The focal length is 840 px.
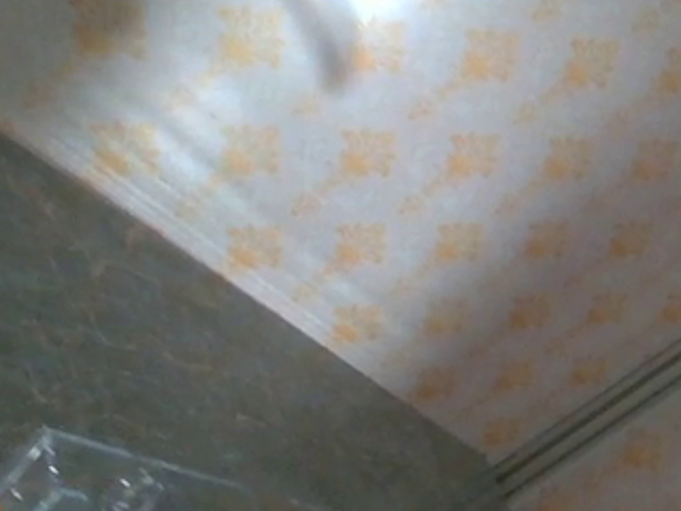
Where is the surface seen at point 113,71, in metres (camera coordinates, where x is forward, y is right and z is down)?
(0.574, -0.154, -0.126)

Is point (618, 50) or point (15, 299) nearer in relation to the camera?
point (15, 299)

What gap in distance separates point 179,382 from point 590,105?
1.339ft

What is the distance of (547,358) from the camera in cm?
91.1

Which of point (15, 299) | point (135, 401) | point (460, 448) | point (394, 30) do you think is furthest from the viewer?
point (460, 448)

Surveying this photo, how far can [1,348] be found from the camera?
0.43 metres

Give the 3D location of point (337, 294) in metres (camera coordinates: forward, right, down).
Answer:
(0.766, -0.002, 0.035)

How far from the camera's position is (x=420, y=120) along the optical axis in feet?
2.19

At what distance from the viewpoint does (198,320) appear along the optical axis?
2.057 ft

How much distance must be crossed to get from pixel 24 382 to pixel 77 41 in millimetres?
238

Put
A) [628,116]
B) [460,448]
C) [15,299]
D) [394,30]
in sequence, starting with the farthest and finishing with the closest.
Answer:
[460,448]
[628,116]
[394,30]
[15,299]

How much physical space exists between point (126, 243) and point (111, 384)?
145 mm

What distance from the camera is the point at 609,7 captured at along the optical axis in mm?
641

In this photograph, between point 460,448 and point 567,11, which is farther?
point 460,448

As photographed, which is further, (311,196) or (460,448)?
(460,448)

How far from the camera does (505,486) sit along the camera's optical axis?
3.264ft

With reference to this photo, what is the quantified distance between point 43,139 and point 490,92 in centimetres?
34.0

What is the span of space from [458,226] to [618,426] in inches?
14.59

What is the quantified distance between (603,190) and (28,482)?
563mm

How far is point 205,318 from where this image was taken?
639 mm

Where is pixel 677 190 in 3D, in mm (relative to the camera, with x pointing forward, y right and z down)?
(791, 328, -63)

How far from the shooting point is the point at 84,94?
1.901ft

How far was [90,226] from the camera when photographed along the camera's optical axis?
1.910 feet
